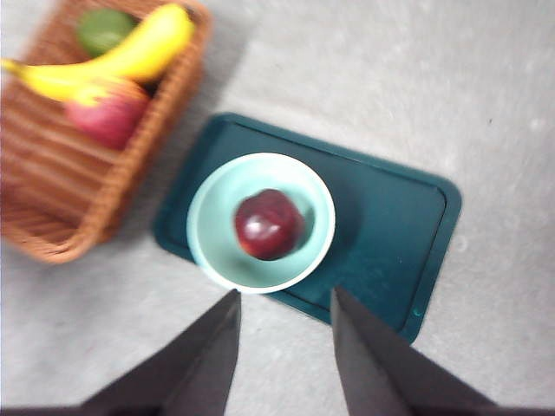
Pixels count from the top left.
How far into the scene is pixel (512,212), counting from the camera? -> Estimated at 34.5 cm.
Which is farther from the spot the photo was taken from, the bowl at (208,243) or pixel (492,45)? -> Pixel (492,45) is farther.
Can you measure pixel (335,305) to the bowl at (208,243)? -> It comes to 23.8 cm.
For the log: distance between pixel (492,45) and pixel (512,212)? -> About 18.2 cm apart.
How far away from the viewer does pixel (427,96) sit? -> Roughly 39.8 cm from the viewpoint.
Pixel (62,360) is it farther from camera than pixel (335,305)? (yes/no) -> Yes.
